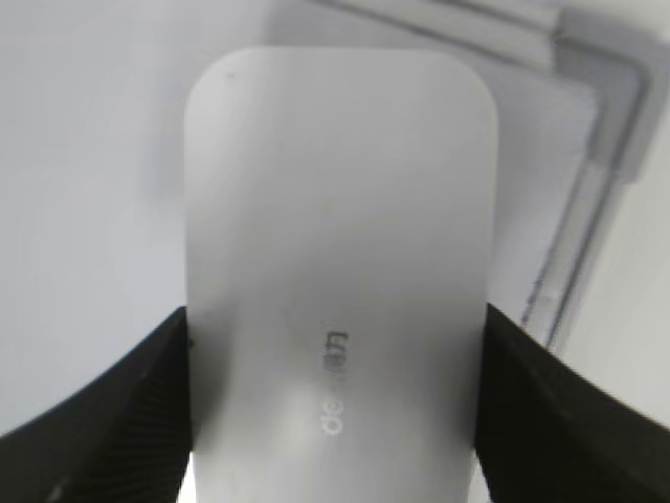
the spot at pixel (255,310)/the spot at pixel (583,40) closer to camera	the spot at pixel (255,310)
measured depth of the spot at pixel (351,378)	0.103 meters
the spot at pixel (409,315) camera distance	0.101 meters
